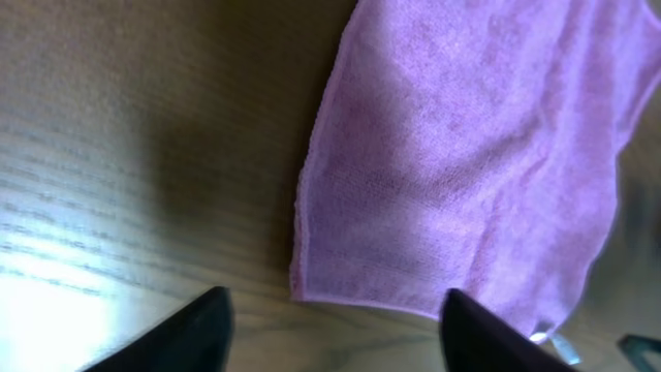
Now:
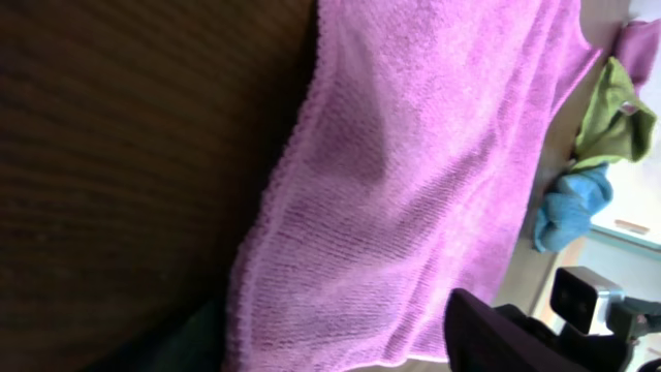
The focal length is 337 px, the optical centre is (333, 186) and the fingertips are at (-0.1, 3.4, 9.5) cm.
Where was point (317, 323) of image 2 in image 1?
[368, 250]
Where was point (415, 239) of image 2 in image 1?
[449, 195]
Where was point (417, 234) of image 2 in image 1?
[452, 191]
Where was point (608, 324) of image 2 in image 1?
out of view
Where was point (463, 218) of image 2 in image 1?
[522, 197]
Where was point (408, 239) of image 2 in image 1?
[442, 194]
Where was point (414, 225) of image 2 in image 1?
[449, 185]
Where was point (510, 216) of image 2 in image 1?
[594, 206]
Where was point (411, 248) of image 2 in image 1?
[446, 202]
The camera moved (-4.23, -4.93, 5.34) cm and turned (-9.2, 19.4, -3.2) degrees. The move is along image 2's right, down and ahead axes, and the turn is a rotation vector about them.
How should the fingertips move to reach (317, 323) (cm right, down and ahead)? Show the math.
Same point in image 1: (368, 250)
Lens distortion: small
Without the rotation = (368, 250) rotated by (9.2, -19.4, 3.2) degrees = (250, 194)
Disparity in y = 194 - 323 = -129 px
Pixels from centre = 194 - 186 = 8 px
Depth = (focal length * move down - pixels from centre * move ahead) / disparity = (337 * (-4.93) - 8 * 5.34) / (-129) = (-1661.41 - 42.72) / (-129) = -1704.13 / (-129) = 13.2 cm
Right of the camera = (x - centre x) * depth / focal length = (317 - 333) * 13.2 / 337 = -0.6 cm
Down from the camera = (y - centre y) * depth / focal length = (323 - 186) * 13.2 / 337 = 5.4 cm
Offset = (right, down, depth) - fingertips = (-0.6, 5.4, 13.2) - (-0.1, 3.4, 9.5) = (-0.5, 2.0, 3.7) cm
If I closed now, would that point be between the fingertips? no
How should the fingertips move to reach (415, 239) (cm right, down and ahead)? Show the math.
Same point in image 1: (449, 195)
Lens distortion: small
Without the rotation = (449, 195) rotated by (9.2, -19.4, 3.2) degrees = (332, 144)
Disparity in y = 144 - 239 = -95 px
Pixels from centre = 144 - 186 = -42 px
Depth = (focal length * move down - pixels from centre * move ahead) / disparity = (337 * (-4.93) - (-42) * 5.34) / (-95) = (-1661.41 - (-224.28)) / (-95) = -1437.13 / (-95) = 15.1 cm
Right of the camera = (x - centre x) * depth / focal length = (415 - 333) * 15.1 / 337 = 3.7 cm
Down from the camera = (y - centre y) * depth / focal length = (239 - 186) * 15.1 / 337 = 2.4 cm
Offset = (right, down, depth) - fingertips = (3.7, 2.4, 15.1) - (-0.1, 3.4, 9.5) = (3.8, -1.0, 5.6) cm
If I closed now, would that point be between the fingertips? no
